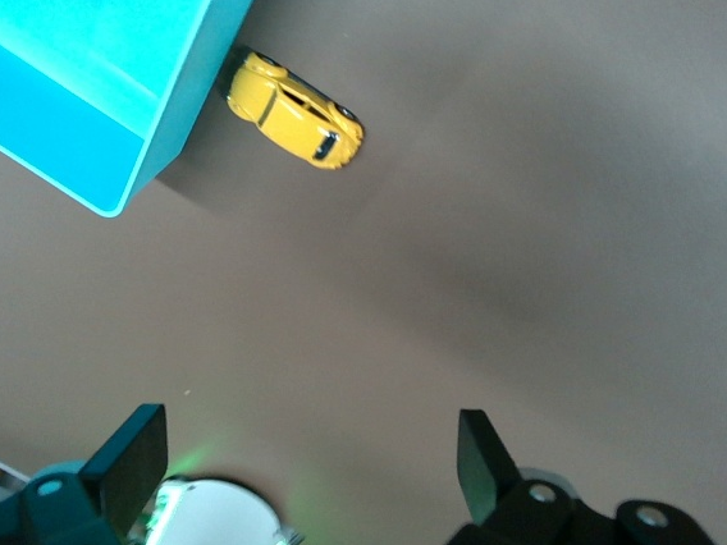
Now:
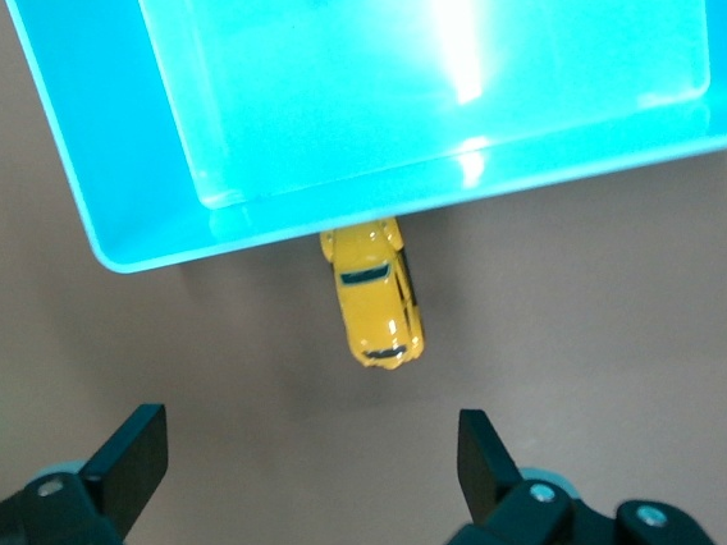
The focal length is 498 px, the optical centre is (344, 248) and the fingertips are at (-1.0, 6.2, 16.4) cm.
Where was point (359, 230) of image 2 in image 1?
[242, 82]
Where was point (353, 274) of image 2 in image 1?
[262, 115]
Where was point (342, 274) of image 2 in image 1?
[258, 121]
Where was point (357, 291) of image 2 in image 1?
[270, 123]
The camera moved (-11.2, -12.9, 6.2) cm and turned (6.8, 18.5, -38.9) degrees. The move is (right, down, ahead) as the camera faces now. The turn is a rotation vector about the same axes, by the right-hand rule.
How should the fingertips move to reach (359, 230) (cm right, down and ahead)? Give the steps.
In image 1: (242, 82)
Lens distortion: small
Without the rotation = (242, 82) rotated by (-6.8, -18.5, 38.9) degrees = (198, 49)
Parallax in y = 49 - 230 = -181 px
Pixels from centre = 49 - 248 = -199 px
Depth = (focal length * move down - pixels from centre * move ahead) / parallax = (498 * (-12.9) - (-199) * 6.2) / (-181) = (-6424.2 - (-1233.8)) / (-181) = -5190.4 / (-181) = 28.7 cm
Right of the camera = (x - centre x) * depth / focal length = (359 - 344) * 28.7 / 498 = 0.9 cm
Down from the camera = (y - centre y) * depth / focal length = (230 - 248) * 28.7 / 498 = -1.0 cm
From the fingertips = (right, down, depth) - fingertips = (0.9, -1.0, 28.7) - (-1.0, 6.2, 16.4) = (1.9, -7.2, 12.3) cm
Is that point where the fingertips would close? no
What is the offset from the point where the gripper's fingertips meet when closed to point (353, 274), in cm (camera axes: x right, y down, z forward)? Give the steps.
In image 1: (262, 115)
Lens distortion: small
Without the rotation = (262, 115) rotated by (-6.8, -18.5, 38.9) degrees = (192, 88)
Parallax in y = 88 - 274 = -186 px
Pixels from centre = 88 - 248 = -160 px
Depth = (focal length * move down - pixels from centre * move ahead) / parallax = (498 * (-12.9) - (-160) * 6.2) / (-186) = (-6424.2 - (-992)) / (-186) = -5432.2 / (-186) = 29.2 cm
Right of the camera = (x - centre x) * depth / focal length = (353 - 344) * 29.2 / 498 = 0.5 cm
Down from the camera = (y - centre y) * depth / focal length = (274 - 248) * 29.2 / 498 = 1.5 cm
From the fingertips = (right, down, depth) - fingertips = (0.5, 1.5, 29.2) - (-1.0, 6.2, 16.4) = (1.5, -4.7, 12.8) cm
Is that point where the fingertips would close? no
